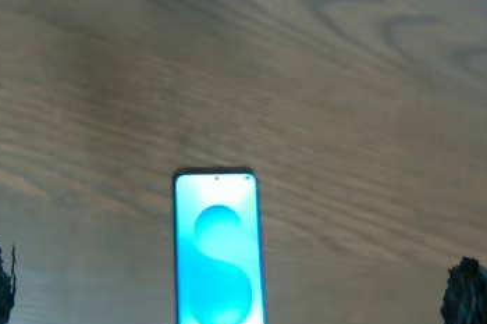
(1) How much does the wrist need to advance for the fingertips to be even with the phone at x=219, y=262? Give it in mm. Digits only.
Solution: 217
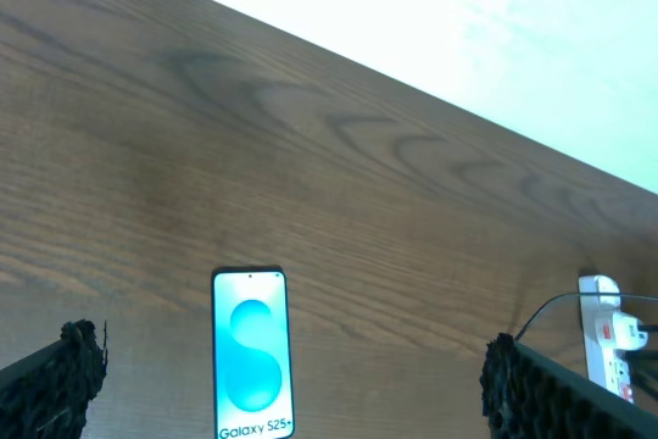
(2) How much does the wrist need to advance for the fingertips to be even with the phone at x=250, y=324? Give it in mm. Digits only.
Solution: 226
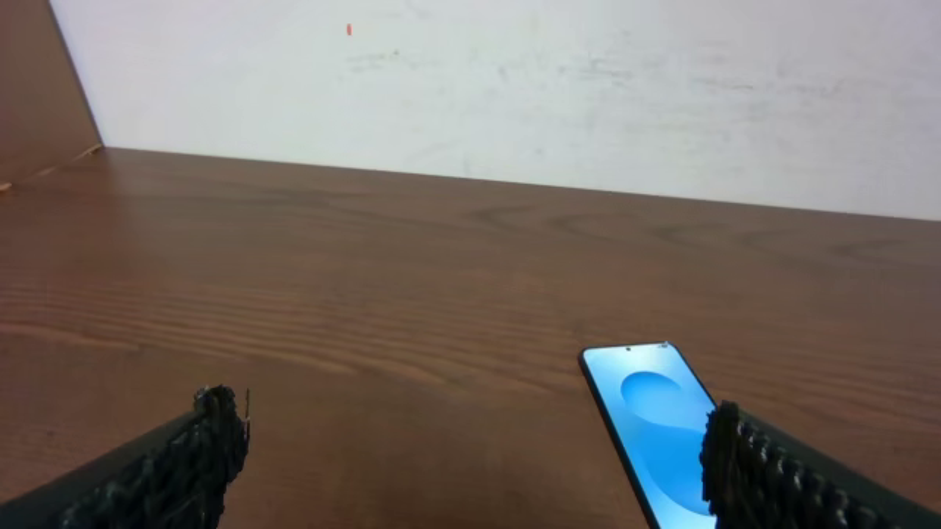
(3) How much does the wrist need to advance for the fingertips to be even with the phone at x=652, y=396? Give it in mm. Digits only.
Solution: 171
